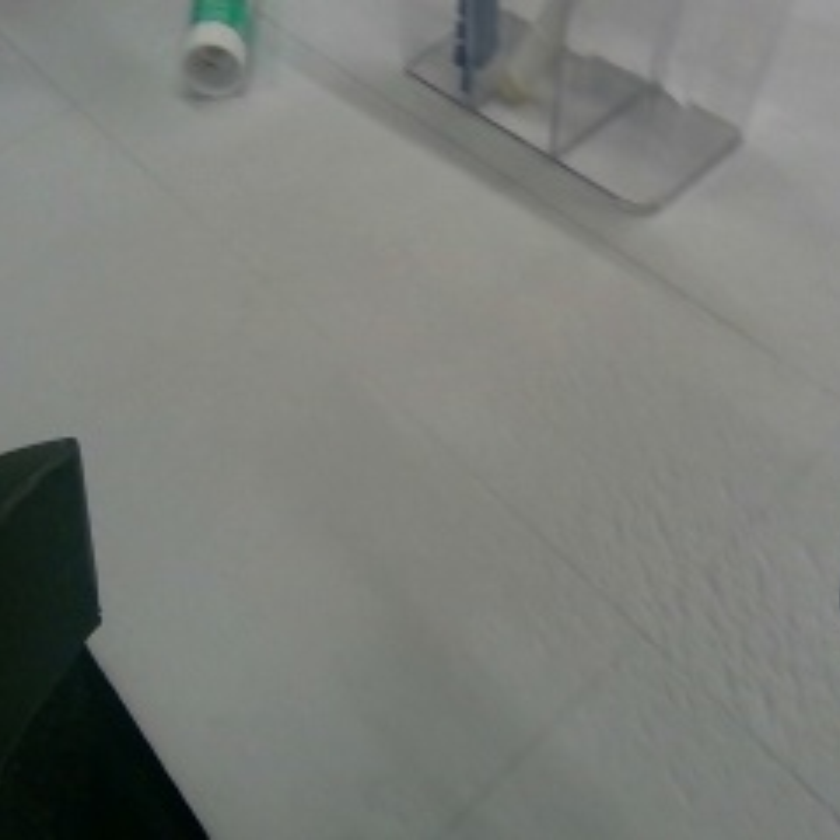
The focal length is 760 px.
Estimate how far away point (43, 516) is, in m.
0.077
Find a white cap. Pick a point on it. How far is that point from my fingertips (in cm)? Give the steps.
Where the fingertips would meet: pixel (457, 463), depth ≈ 11.2 cm
White cap: pixel (215, 54), depth ≈ 30.4 cm
Forward = object depth − fingertip depth = 30.4 − 11.2 = 19.2 cm
Right of the fingertips ≈ -8.2 cm
Down from the fingertips ≈ -15.3 cm
Distance = √(forward² + right² + down²) = √(19.2² + (-8.2)² + (-15.3)²) = 25.9 cm
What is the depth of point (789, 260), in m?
0.243
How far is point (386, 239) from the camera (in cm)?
26.4
